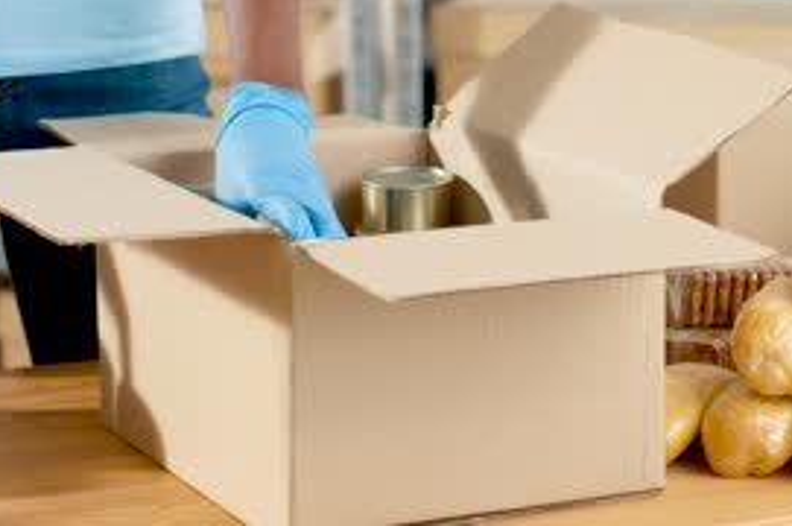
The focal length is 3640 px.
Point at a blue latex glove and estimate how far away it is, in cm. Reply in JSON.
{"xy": [273, 162], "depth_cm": 264.3}
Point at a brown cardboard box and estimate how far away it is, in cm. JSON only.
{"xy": [761, 18], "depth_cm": 410.4}
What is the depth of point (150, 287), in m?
2.595
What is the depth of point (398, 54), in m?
4.225
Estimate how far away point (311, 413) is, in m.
2.407
